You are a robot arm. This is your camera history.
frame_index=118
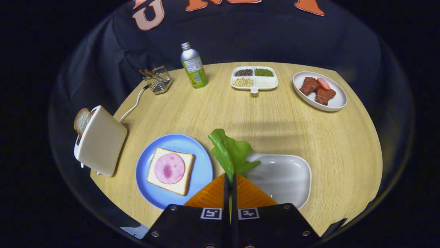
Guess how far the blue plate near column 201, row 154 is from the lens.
10.2 inches.
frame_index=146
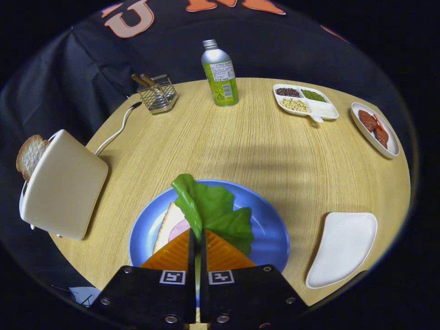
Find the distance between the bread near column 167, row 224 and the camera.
It's roughly 6.7 inches from the lens.
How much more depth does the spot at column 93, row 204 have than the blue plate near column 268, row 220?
The gap is 2.3 inches.
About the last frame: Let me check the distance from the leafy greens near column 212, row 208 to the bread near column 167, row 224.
Around 2.7 inches, point to point.
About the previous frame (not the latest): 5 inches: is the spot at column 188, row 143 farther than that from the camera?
Yes.
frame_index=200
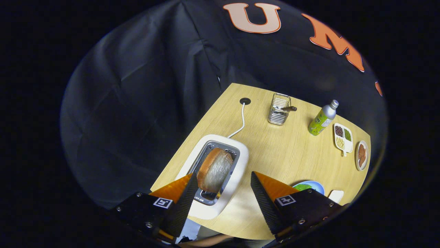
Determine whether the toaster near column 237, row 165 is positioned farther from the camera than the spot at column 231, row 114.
No.
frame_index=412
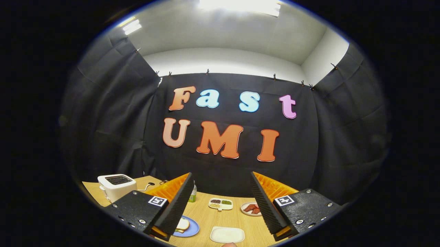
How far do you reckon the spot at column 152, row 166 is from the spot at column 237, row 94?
Around 52.2 inches, point to point.
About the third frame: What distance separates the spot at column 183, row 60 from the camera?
I'd estimate 24.5 inches.
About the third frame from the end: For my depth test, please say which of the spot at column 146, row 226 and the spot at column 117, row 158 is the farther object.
I think the spot at column 117, row 158.
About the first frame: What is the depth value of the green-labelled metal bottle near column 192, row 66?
Approximately 14.4 inches.
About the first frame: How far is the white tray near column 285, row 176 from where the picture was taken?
7.6 inches, roughly.
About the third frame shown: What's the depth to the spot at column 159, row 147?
Estimated at 28.5 inches.
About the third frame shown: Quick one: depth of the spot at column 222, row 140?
About 9.9 inches.
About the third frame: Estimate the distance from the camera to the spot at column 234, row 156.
Somewhere near 8.9 inches.
